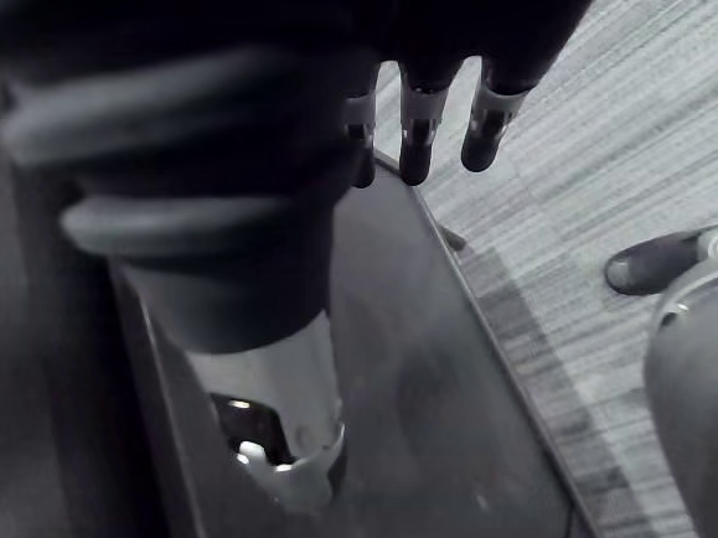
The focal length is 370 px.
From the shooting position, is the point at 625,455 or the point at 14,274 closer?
the point at 14,274

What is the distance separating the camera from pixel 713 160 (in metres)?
0.48

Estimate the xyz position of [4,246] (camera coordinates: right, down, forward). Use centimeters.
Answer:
(-10.1, -0.7, 10.6)

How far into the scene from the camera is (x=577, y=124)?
57.1 centimetres

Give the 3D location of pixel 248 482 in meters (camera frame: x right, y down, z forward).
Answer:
(-0.038, 0.073, 0.128)

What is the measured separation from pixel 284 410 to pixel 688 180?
24.75 inches

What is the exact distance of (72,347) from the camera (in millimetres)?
107

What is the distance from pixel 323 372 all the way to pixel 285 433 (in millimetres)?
12

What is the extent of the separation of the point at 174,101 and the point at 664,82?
68.6 cm

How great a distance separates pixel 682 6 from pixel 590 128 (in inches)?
7.49

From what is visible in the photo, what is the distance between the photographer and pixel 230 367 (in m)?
0.06

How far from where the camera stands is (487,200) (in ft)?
2.10

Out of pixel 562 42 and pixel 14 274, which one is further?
pixel 14 274

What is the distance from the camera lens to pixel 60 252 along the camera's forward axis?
0.12m

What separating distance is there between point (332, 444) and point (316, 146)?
5.8cm

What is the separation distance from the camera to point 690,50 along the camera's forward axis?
0.50 m

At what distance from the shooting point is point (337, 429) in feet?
0.25

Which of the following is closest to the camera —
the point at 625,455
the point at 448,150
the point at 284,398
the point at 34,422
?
the point at 284,398

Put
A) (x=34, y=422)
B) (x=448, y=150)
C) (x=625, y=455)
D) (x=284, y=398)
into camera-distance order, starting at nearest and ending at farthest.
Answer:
(x=284, y=398) → (x=34, y=422) → (x=625, y=455) → (x=448, y=150)

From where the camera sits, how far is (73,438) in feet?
0.32

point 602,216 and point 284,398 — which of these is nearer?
point 284,398

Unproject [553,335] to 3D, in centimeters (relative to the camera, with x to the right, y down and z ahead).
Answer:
(29.3, 10.0, 57.0)

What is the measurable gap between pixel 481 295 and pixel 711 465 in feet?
1.65
